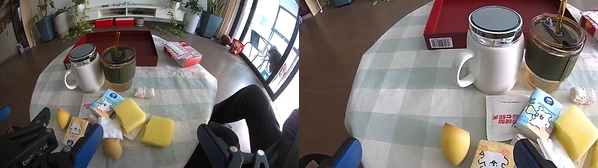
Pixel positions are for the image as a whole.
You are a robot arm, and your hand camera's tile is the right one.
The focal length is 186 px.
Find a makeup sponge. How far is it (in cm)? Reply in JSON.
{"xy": [454, 144], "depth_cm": 22.6}
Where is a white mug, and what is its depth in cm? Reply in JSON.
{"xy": [494, 54], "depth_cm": 23.3}
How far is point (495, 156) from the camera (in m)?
0.21
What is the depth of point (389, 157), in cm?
26.0
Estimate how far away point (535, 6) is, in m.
0.45
